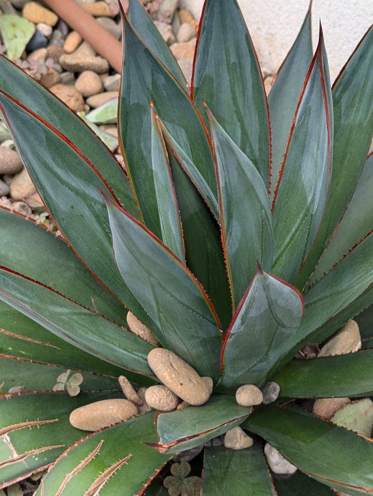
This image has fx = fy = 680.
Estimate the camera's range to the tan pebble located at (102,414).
0.647 m
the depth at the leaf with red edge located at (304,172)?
0.600 m
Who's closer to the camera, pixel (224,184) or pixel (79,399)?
pixel (224,184)
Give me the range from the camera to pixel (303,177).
0.602 m
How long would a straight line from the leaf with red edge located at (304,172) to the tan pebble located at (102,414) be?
0.293 m
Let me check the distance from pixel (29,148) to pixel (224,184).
0.182 m
